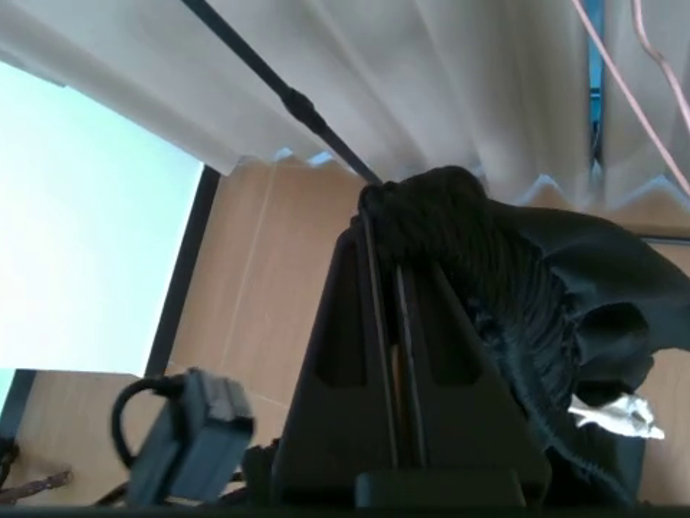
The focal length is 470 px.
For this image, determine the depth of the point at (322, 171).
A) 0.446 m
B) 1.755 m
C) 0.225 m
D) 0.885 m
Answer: B
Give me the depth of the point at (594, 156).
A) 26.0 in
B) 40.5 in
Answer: B
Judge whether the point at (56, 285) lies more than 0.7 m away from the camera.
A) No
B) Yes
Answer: B
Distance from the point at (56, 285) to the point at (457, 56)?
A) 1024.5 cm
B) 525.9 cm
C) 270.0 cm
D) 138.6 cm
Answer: D
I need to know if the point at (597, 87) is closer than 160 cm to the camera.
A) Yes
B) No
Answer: A
